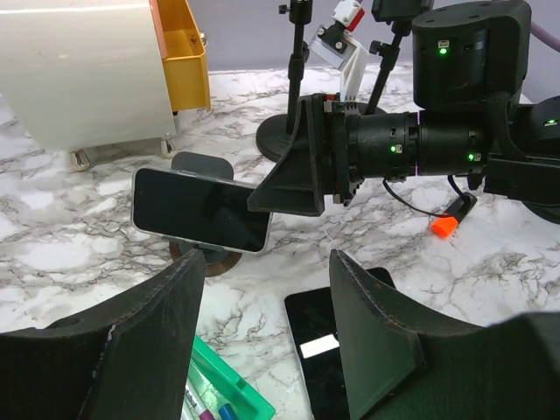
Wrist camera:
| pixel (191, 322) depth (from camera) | 124 mm |
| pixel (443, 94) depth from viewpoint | 236 mm |
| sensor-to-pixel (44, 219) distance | 440 mm |
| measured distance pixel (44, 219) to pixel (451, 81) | 483 mm |
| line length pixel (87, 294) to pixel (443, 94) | 407 mm |
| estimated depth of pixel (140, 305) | 85 mm |
